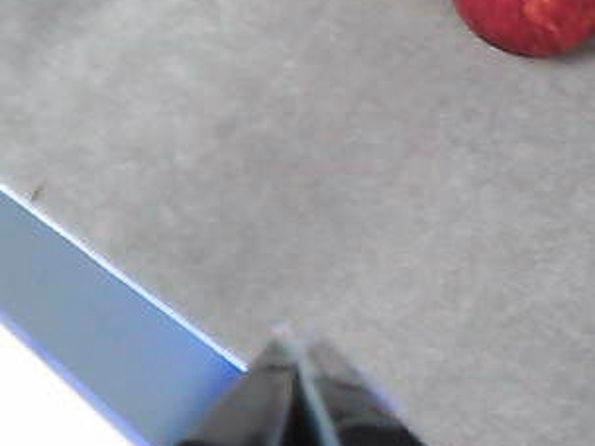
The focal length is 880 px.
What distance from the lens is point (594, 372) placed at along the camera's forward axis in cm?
32.2

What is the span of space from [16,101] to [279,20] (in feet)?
0.50

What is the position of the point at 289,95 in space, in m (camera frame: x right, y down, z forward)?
(-0.004, -0.060, 0.412)

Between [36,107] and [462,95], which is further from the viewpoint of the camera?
[36,107]

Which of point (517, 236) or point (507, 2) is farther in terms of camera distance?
point (517, 236)

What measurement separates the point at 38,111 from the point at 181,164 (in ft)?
0.32

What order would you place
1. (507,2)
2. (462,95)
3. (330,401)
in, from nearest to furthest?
(330,401) < (507,2) < (462,95)

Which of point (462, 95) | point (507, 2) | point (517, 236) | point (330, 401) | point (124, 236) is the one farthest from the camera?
point (124, 236)

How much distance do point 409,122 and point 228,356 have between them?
0.13 m

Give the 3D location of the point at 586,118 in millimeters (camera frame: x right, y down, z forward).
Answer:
(116, -42, 356)

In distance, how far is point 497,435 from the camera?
327 mm

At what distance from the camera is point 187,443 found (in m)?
0.10

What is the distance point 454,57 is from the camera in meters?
0.39

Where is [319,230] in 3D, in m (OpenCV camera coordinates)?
(0.009, 0.003, 0.382)

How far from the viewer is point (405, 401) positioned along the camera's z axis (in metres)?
0.34

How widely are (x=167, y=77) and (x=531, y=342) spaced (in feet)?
0.73

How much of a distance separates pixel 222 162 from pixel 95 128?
7.8 cm

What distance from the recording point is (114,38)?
46.4 centimetres

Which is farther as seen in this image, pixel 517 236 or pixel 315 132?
pixel 315 132

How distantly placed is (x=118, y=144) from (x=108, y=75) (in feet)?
0.14

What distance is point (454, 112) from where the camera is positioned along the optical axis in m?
0.38

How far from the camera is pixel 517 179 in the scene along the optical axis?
35.8cm

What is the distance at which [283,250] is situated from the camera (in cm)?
38.5
